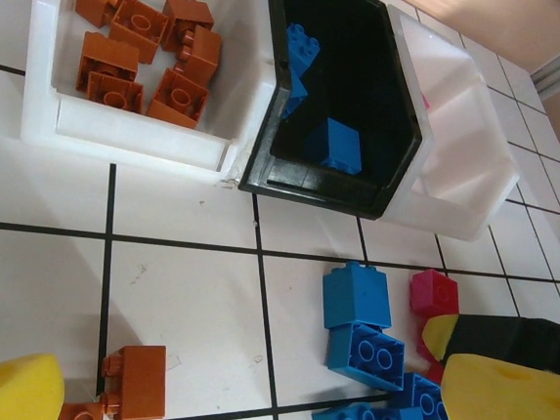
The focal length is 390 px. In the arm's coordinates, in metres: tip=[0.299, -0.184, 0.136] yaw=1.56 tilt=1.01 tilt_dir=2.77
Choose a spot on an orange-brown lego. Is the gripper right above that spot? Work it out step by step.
Orange-brown lego: pixel (135, 369)
Going straight down, the gripper lands at: (142, 394)
Error right in the image ≈ -0.004 m
Error up in the image ≈ 0.010 m
Image right, in the arm's axes = (cos(yaw), sin(yaw)) = (cos(1.56), sin(1.56)) = (0.011, 1.000)
Image up, in the arm's axes = (-sin(yaw), cos(yaw)) = (-1.000, 0.011)
Move = error right × image right + error up × image up = -0.004 × (0.011, 1.000) + 0.010 × (-1.000, 0.011) = (-0.010, -0.004) m
Target = tip + move = (0.299, -0.184) + (-0.010, -0.004) = (0.289, -0.188) m
Distance to move = √((-0.010)² + (-0.004)²) = 0.011 m
Lined up (within 0.02 m)? 0.011 < 0.02, so yes
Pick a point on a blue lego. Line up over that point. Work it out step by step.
Blue lego: pixel (363, 355)
Going straight down, the gripper lands at: (142, 394)
Error right in the image ≈ 0.149 m
Error up in the image ≈ 0.030 m
Image right, in the arm's axes = (cos(yaw), sin(yaw)) = (cos(1.56), sin(1.56)) = (0.011, 1.000)
Image up, in the arm's axes = (-sin(yaw), cos(yaw)) = (-1.000, 0.011)
Move = error right × image right + error up × image up = 0.149 × (0.011, 1.000) + 0.030 × (-1.000, 0.011) = (-0.028, 0.149) m
Target = tip + move = (0.299, -0.184) + (-0.028, 0.149) = (0.271, -0.035) m
Distance to move = √((-0.028)² + 0.149²) = 0.152 m
Lined up before the move (within 0.02 m)? 0.152 ≥ 0.02, so no
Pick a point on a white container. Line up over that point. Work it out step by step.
White container: pixel (460, 176)
Going straight down, the gripper lands at: (142, 394)
Error right in the image ≈ 0.274 m
Error up in the image ≈ 0.197 m
Image right, in the arm's axes = (cos(yaw), sin(yaw)) = (cos(1.56), sin(1.56)) = (0.011, 1.000)
Image up, in the arm's axes = (-sin(yaw), cos(yaw)) = (-1.000, 0.011)
Move = error right × image right + error up × image up = 0.274 × (0.011, 1.000) + 0.197 × (-1.000, 0.011) = (-0.194, 0.276) m
Target = tip + move = (0.299, -0.184) + (-0.194, 0.276) = (0.105, 0.092) m
Distance to move = √((-0.194)² + 0.276²) = 0.337 m
Lined up before the move (within 0.02 m)? 0.337 ≥ 0.02, so no
